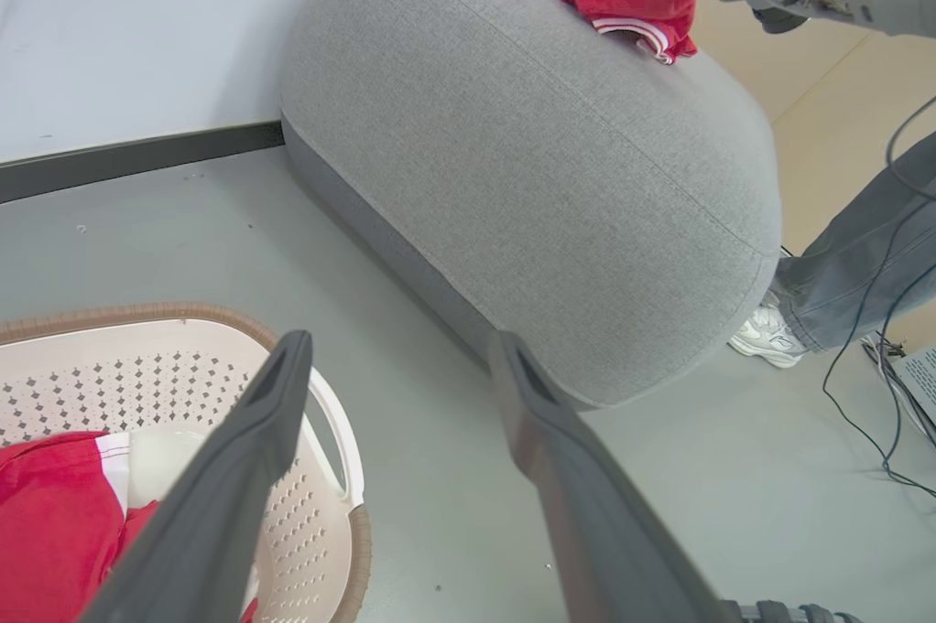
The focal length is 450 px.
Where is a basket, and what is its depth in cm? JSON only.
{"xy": [98, 316], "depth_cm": 26.3}
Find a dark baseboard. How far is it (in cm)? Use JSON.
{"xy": [81, 171], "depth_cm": 48.5}
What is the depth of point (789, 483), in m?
0.759
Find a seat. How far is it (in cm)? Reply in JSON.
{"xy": [538, 176], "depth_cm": 39.3}
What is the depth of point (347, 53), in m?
0.455
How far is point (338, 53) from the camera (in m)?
0.462
